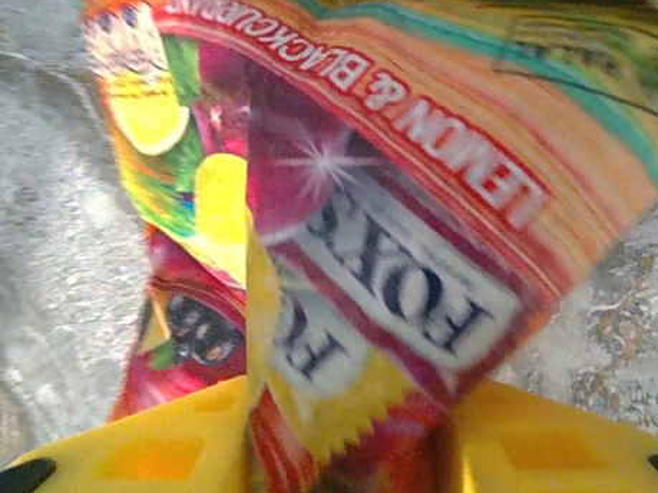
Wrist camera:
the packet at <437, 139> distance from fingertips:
53 millimeters
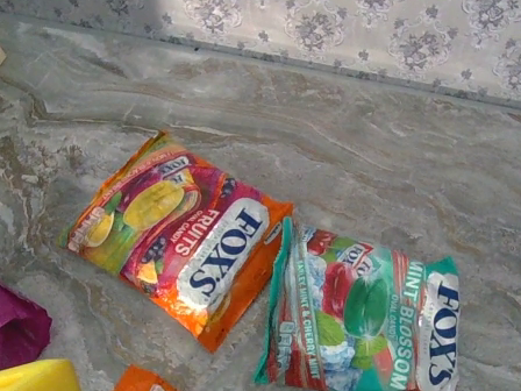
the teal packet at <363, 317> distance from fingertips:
226 millimeters
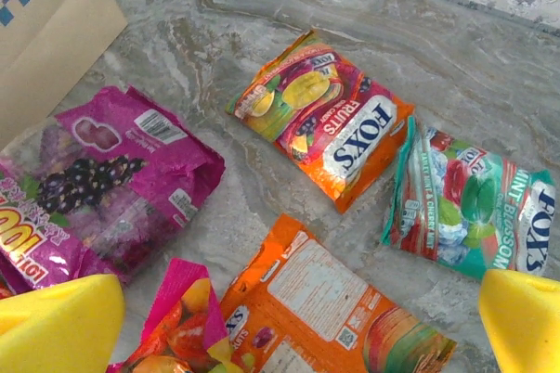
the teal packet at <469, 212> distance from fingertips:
248 millimeters
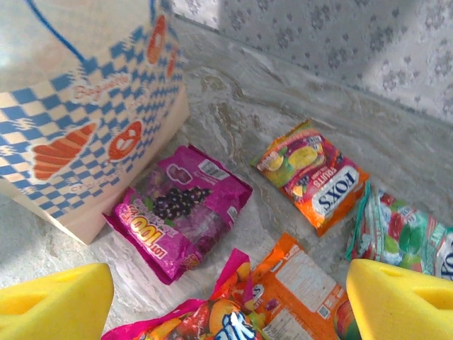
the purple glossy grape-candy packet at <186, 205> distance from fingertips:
279 millimeters
